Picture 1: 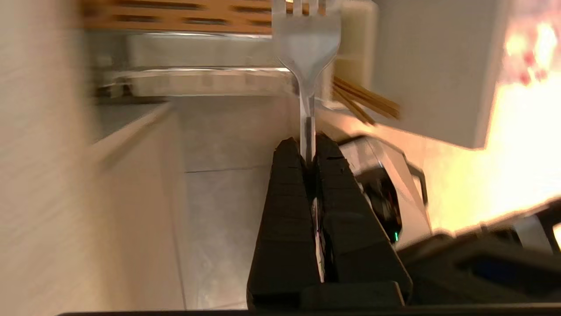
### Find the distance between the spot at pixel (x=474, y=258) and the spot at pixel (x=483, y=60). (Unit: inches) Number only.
12.7

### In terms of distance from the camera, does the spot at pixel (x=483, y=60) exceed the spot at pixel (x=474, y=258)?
No.

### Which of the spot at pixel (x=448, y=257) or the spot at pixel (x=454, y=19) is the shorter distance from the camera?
spot at pixel (x=454, y=19)

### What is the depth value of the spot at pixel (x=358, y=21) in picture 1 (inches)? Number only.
17.5

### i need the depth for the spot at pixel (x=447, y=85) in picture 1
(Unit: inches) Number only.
13.4

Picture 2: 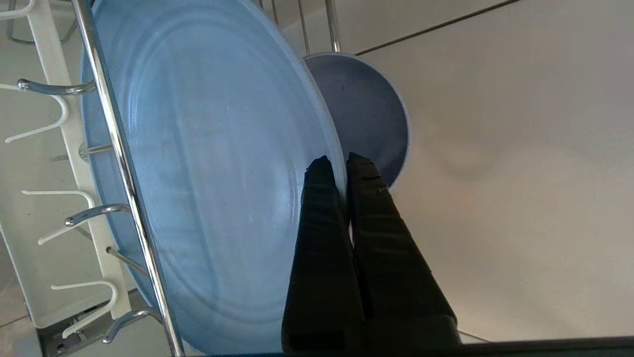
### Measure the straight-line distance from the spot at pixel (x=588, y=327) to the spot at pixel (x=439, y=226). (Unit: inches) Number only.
5.5

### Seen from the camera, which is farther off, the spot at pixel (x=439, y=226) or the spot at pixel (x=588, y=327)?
spot at pixel (x=439, y=226)

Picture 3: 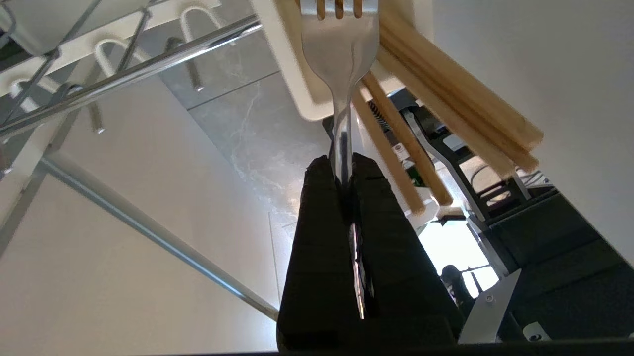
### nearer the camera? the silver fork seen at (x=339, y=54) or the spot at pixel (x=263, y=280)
silver fork seen at (x=339, y=54)

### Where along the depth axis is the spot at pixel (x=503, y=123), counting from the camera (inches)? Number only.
5.1

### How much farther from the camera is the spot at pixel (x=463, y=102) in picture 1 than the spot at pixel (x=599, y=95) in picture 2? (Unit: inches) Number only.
4.4

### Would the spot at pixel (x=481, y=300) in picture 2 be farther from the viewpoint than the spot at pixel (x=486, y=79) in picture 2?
Yes.

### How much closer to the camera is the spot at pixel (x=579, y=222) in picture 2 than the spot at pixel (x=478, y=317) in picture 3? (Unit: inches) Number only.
4.2

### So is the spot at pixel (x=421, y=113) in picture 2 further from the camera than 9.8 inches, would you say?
Yes.

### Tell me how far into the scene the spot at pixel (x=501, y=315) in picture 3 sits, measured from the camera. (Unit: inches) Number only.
13.1

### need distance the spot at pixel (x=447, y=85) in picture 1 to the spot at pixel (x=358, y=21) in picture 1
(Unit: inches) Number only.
7.3

